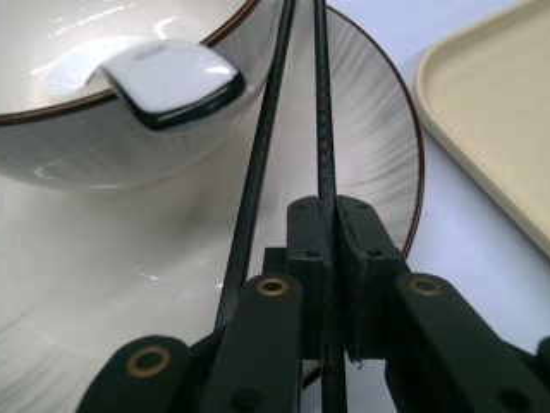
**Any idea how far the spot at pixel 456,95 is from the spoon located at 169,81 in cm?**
about 14.1 cm

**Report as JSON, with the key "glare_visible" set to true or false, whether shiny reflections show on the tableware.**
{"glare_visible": true}

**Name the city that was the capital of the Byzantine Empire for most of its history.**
Constantinople

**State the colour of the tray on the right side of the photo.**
The tray is beige.

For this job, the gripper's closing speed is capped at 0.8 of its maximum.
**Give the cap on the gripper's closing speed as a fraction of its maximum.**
0.8

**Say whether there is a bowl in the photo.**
Yes, there is.

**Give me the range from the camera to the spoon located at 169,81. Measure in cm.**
about 5.9 cm

